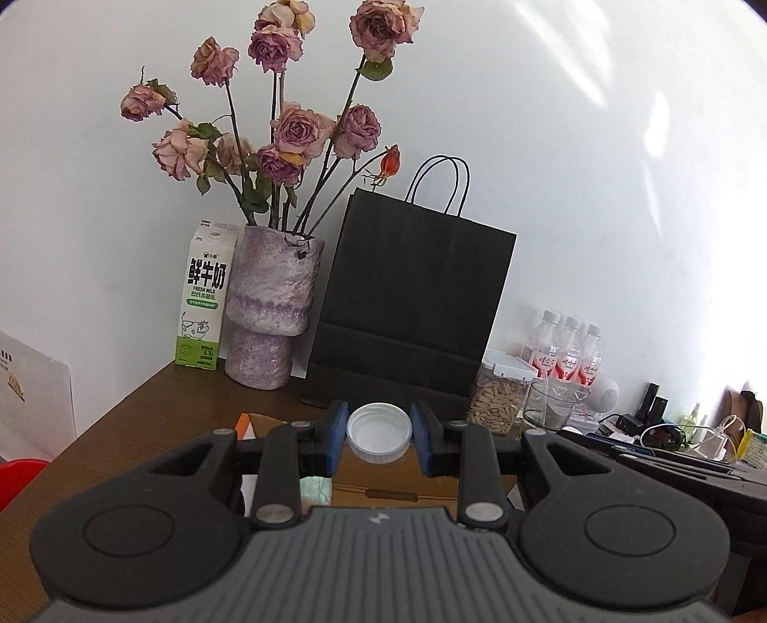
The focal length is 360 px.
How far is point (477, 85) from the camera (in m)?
0.550
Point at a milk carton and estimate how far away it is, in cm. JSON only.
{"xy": [211, 249], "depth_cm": 48.8}
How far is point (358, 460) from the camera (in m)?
0.338
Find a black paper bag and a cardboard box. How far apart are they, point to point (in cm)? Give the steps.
Black paper bag: at (416, 282), depth ≈ 51.4 cm
Cardboard box: at (398, 483), depth ≈ 35.2 cm
Difference across the image ≈ 23.0 cm
Depth difference = 51.4 - 35.2 = 16.2 cm
Total distance = √(difference across the image² + depth difference²) = √(23.0² + 16.2²) = 28.1 cm
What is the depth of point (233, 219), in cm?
57.2
